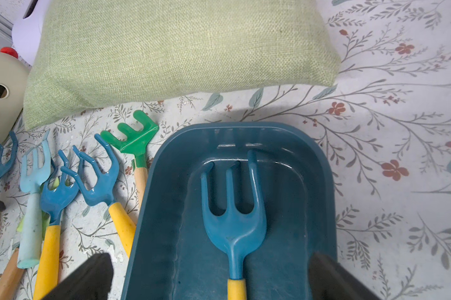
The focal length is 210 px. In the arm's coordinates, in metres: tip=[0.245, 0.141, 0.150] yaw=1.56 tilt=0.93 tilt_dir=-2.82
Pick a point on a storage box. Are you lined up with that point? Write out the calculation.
Storage box: at (157, 190)
Spot straight below the gripper: (265, 254)
Gap right in the image: about -0.096 m
Gap up in the image: about 0.055 m
Image right, in the arm's axes = (cos(yaw), sin(yaw)) = (cos(1.56), sin(1.56)) = (0.011, 1.000)
Image up, in the arm's axes = (-sin(yaw), cos(yaw)) = (-1.000, 0.011)
Move = gap right * image right + gap up * image up = -0.096 * (0.011, 1.000) + 0.055 * (-1.000, 0.011) = (-0.056, -0.095) m
Target = tip + move = (0.245, 0.141) + (-0.056, -0.095) = (0.189, 0.046) m
Distance to move = sqrt((-0.056)^2 + (-0.095)^2) = 0.110 m
Lined up (within 0.02 m)? 0.110 >= 0.02, so no
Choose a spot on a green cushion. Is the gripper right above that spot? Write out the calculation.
Green cushion: at (171, 24)
Spot straight below the gripper: (265, 254)
Gap right in the image: about -0.054 m
Gap up in the image: about 0.192 m
Image right, in the arm's axes = (cos(yaw), sin(yaw)) = (cos(1.56), sin(1.56)) = (0.011, 1.000)
Image up, in the arm's axes = (-sin(yaw), cos(yaw)) = (-1.000, 0.011)
Move = gap right * image right + gap up * image up = -0.054 * (0.011, 1.000) + 0.192 * (-1.000, 0.011) = (-0.193, -0.052) m
Target = tip + move = (0.245, 0.141) + (-0.193, -0.052) = (0.052, 0.089) m
Distance to move = sqrt((-0.193)^2 + (-0.052)^2) = 0.200 m
Lined up (within 0.02 m)? 0.200 >= 0.02, so no
